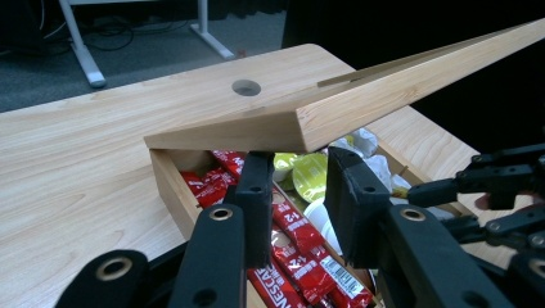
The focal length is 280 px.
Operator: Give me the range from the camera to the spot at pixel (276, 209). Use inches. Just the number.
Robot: 8.9
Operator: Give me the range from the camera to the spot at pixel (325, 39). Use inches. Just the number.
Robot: 52.4
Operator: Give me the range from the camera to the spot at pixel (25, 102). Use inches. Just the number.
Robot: 49.9
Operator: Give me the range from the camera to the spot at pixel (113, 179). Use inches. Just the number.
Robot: 12.4
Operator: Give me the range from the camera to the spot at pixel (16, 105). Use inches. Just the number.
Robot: 48.7
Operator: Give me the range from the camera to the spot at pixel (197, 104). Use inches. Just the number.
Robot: 16.8
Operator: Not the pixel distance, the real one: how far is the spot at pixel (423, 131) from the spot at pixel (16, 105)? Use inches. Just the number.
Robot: 63.3
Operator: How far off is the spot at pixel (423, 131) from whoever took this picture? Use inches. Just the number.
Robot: 18.8
